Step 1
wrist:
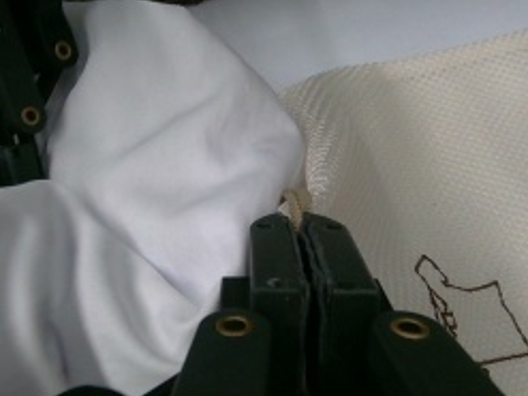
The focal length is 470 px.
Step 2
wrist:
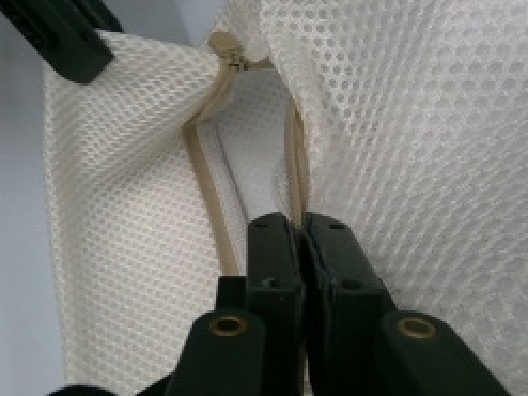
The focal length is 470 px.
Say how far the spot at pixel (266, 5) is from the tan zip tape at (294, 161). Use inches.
2.2 in.
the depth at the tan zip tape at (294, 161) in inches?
6.2 in.
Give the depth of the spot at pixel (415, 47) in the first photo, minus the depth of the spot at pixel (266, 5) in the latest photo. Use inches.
4.7 in.
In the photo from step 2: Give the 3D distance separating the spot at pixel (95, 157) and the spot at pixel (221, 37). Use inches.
2.8 in.
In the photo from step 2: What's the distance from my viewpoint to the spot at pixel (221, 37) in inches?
7.0 in.
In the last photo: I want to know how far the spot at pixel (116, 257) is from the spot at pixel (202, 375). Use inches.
5.6 in.
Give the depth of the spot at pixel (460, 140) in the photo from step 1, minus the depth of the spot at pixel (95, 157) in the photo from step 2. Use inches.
2.4 in.
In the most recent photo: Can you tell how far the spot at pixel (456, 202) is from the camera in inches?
6.0 in.
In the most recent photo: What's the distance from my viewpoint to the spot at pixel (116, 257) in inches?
7.6 in.
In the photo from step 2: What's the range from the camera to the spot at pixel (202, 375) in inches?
2.4 in.
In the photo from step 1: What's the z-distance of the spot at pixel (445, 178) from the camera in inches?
9.5 in.
